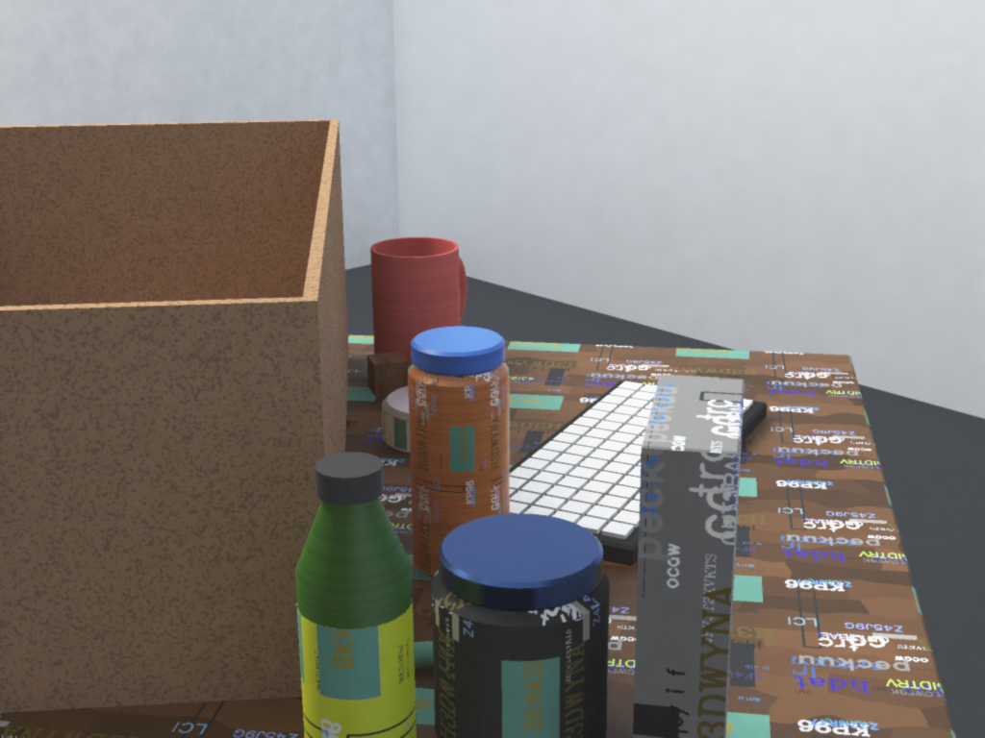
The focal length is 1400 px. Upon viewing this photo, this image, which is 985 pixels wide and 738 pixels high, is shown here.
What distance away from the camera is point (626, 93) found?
4362mm

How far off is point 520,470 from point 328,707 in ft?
1.277

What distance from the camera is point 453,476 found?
0.842 m

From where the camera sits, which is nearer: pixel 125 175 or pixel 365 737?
pixel 365 737

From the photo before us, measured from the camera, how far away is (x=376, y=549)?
0.616 meters

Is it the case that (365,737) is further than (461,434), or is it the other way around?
(461,434)

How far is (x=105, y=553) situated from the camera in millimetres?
713

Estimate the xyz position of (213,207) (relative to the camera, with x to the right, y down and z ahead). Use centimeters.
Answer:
(-25.1, -14.6, 125.5)

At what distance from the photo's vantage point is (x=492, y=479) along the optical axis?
2.791 feet

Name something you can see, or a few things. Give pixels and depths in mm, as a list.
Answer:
- mug (415,290): 1209 mm
- bottle (355,609): 613 mm

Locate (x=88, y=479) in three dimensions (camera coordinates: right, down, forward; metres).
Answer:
(-0.202, 0.056, 0.700)

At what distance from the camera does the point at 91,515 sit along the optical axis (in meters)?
0.706

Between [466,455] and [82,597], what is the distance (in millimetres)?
238

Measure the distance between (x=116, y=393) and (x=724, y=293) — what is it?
12.074 feet

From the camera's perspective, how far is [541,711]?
0.655m

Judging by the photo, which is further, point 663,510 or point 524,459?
point 524,459

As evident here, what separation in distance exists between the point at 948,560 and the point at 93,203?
2179 millimetres

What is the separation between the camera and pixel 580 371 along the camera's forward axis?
1.262 metres
